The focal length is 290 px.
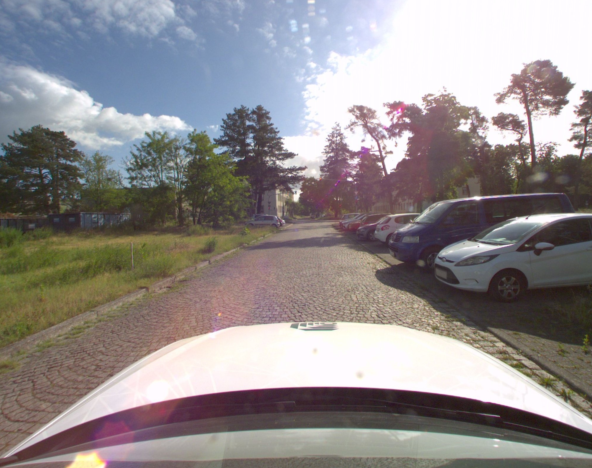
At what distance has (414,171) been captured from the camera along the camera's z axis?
29972 mm

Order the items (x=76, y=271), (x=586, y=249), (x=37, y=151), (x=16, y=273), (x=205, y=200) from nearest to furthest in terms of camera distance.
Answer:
1. (x=586, y=249)
2. (x=76, y=271)
3. (x=16, y=273)
4. (x=205, y=200)
5. (x=37, y=151)

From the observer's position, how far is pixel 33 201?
5412 cm

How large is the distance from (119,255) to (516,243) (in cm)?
921

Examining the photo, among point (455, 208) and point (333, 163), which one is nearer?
point (455, 208)

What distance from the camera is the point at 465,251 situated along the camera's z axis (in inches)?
212

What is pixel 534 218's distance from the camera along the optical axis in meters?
5.36

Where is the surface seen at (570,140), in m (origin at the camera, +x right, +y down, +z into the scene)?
(50.73, -16.96, 49.19)

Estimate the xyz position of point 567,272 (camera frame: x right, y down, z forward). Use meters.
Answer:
(4.80, 0.67, 4.87)

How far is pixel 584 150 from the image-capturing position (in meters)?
46.4

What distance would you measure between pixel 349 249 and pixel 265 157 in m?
36.7

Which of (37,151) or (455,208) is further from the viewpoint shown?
(37,151)

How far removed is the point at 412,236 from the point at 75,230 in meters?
23.3

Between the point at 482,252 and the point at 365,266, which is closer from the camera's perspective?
the point at 482,252

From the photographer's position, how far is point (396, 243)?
26.2ft

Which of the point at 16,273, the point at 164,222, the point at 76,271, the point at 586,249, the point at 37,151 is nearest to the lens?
the point at 586,249

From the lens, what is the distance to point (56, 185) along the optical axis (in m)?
53.1

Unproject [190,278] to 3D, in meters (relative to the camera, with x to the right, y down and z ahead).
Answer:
(-2.83, 1.16, 8.01)

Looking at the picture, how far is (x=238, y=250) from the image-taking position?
13811 mm

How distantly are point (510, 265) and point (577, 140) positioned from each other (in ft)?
214

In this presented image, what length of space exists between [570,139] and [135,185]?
70.4 meters

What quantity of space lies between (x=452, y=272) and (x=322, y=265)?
393cm

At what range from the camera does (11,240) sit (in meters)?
15.4
